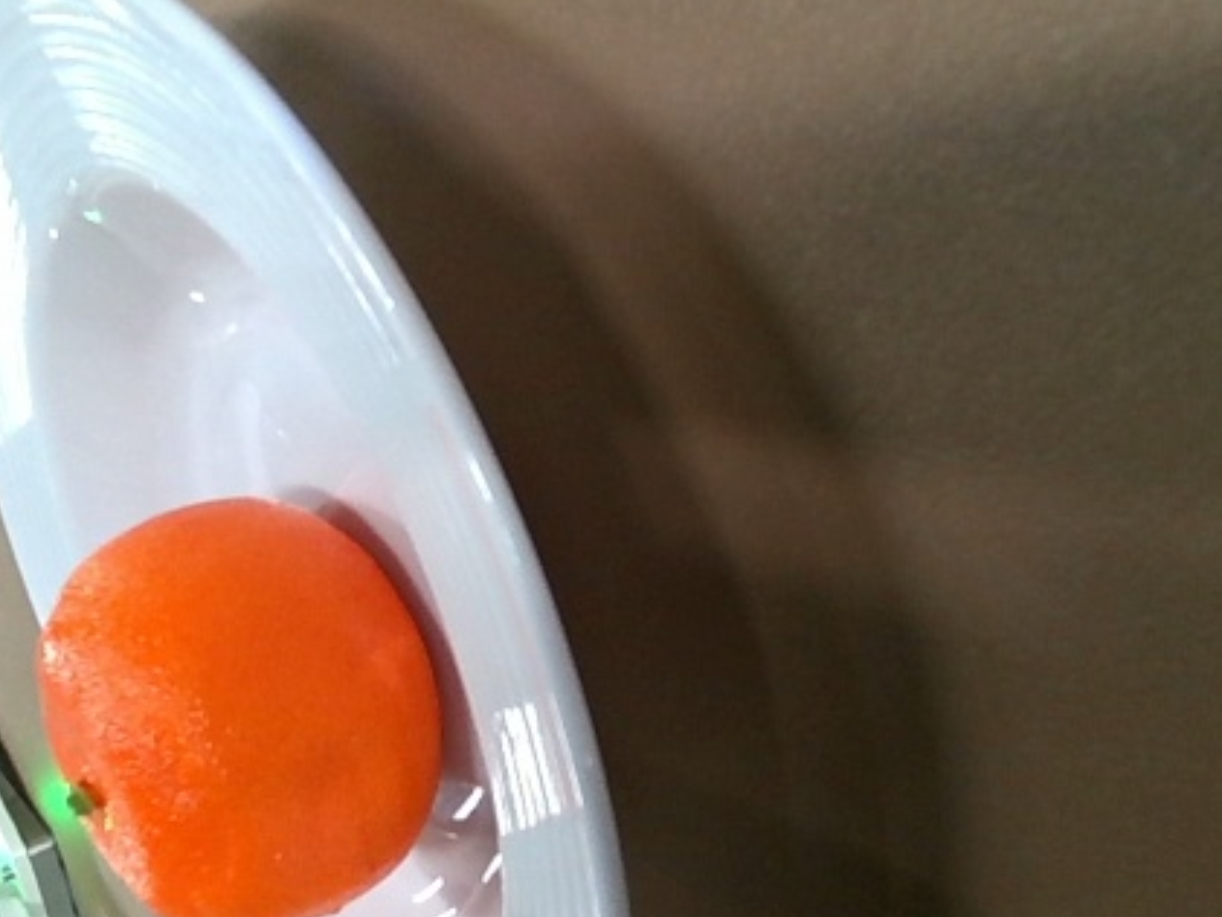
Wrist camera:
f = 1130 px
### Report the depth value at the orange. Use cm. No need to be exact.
17

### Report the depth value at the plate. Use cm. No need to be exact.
21

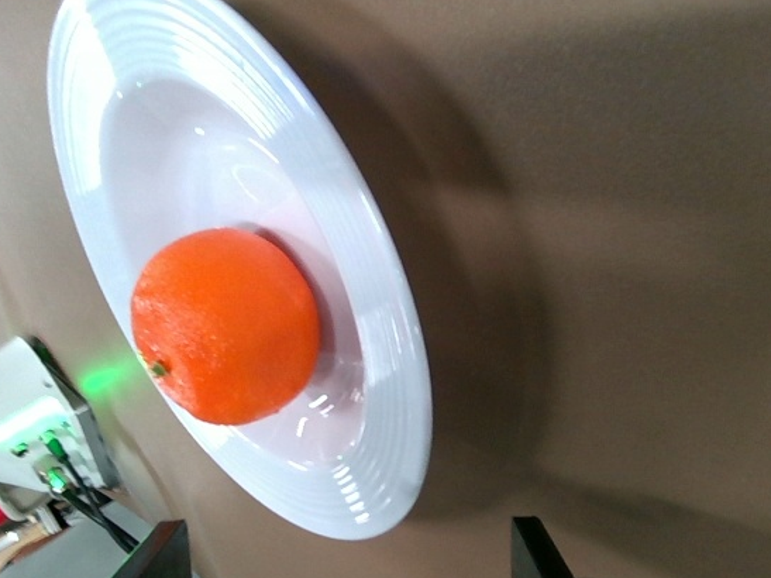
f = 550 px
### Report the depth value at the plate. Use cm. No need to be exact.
21

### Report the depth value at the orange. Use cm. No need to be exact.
18

